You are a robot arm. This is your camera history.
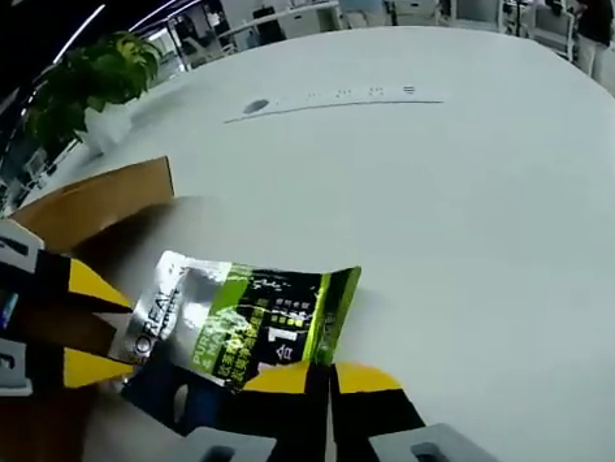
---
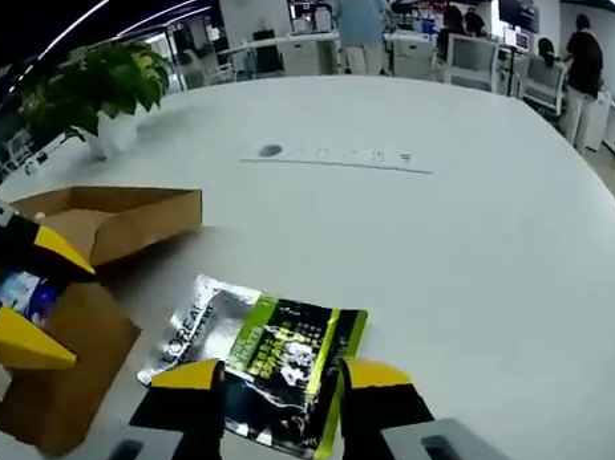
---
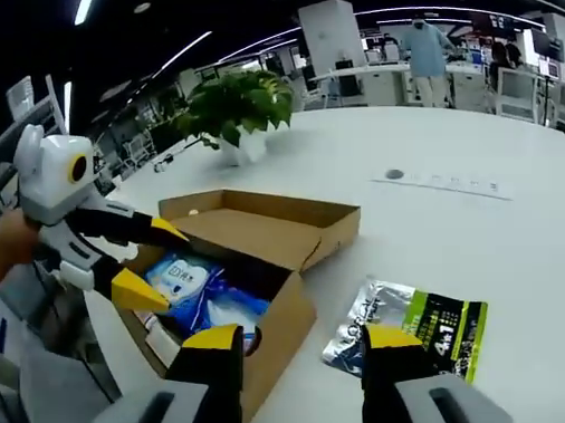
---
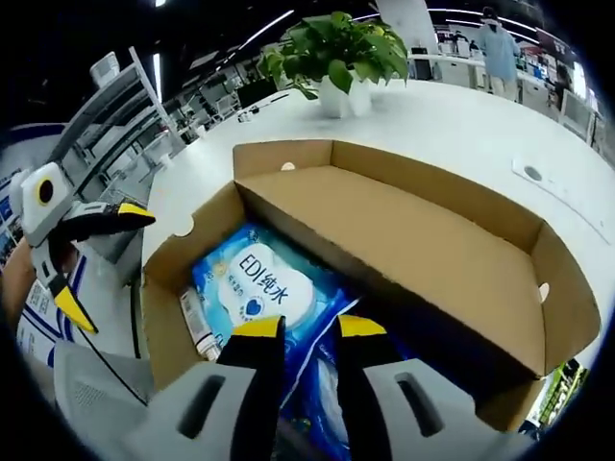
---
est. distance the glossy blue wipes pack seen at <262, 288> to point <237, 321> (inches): 1.4
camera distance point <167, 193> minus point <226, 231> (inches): 14.8
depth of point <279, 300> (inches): 5.8
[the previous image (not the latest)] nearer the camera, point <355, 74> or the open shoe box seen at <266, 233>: open shoe box seen at <266, 233>
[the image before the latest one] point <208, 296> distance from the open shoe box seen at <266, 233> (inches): 4.5
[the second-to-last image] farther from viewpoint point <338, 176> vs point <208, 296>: point <338, 176>
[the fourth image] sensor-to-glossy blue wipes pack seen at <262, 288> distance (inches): 6.3
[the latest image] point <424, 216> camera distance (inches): 6.0
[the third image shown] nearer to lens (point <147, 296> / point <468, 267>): point <147, 296>
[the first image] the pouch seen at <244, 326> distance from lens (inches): 5.9
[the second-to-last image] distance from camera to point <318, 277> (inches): 11.8
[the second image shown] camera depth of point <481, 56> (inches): 62.4
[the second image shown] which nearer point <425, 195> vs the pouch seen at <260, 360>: pouch seen at <260, 360>
